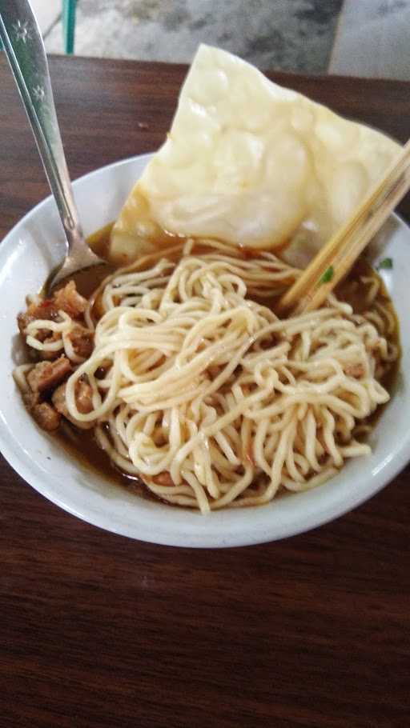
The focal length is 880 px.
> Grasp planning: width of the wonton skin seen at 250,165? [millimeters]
approx. 108 mm
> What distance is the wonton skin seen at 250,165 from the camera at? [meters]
approx. 0.360 m
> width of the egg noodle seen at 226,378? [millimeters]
approx. 132 mm
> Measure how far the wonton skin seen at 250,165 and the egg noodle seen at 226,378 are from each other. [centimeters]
approx. 9.5 cm
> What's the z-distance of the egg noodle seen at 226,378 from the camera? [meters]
approx. 0.323 m
